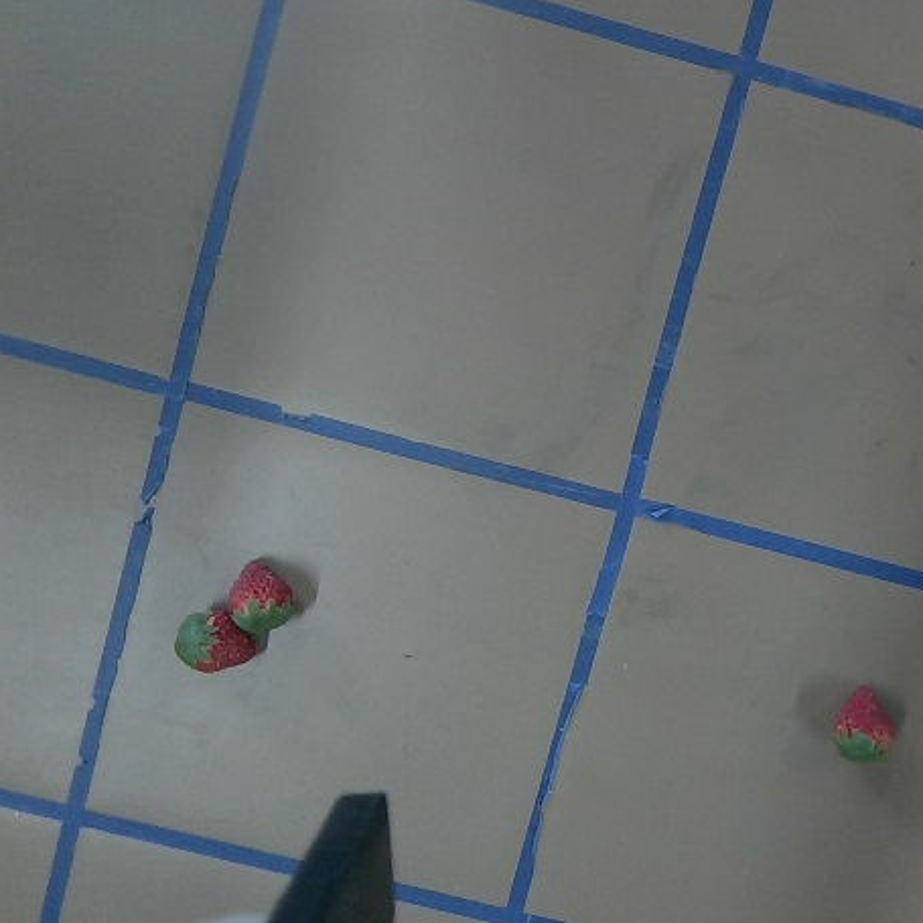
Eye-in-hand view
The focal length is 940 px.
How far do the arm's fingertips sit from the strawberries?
Roughly 14.4 in.
